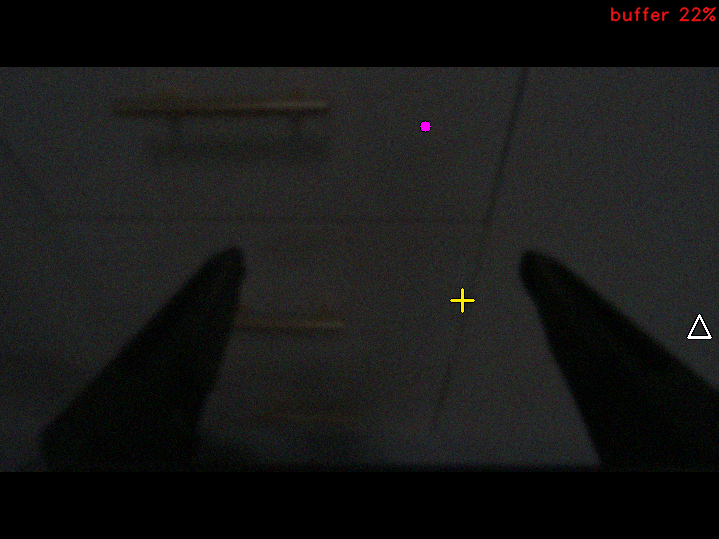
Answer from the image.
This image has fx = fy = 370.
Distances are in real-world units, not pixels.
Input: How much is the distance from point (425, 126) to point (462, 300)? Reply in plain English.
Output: Straight-line distance, point (425, 126) to point (462, 300): 21.8 centimeters.
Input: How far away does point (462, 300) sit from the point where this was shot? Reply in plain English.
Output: The depth at point (462, 300) is 42.7 centimeters.
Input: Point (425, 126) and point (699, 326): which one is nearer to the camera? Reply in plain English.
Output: Of point (425, 126) and point (699, 326), the camera is closer to point (425, 126).
